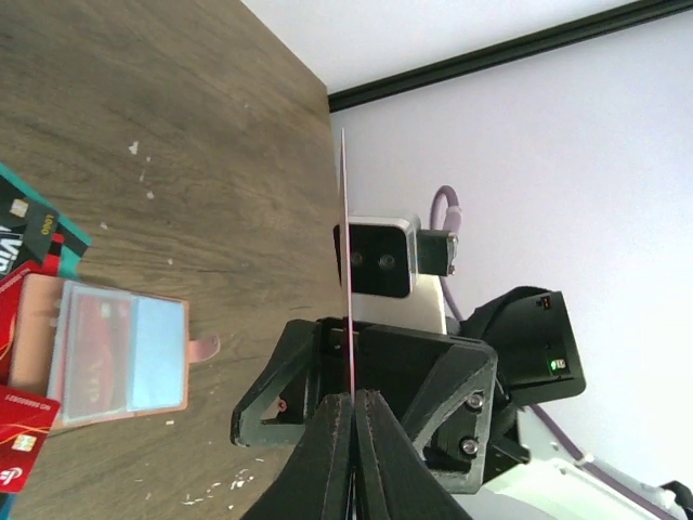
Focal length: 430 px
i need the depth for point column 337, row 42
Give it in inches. 29.6 inches.
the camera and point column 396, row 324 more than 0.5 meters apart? No.
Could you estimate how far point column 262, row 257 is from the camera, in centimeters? 57.4 centimeters.
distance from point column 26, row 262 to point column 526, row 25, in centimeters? 83.4 centimeters.
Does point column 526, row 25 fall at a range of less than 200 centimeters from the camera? Yes.
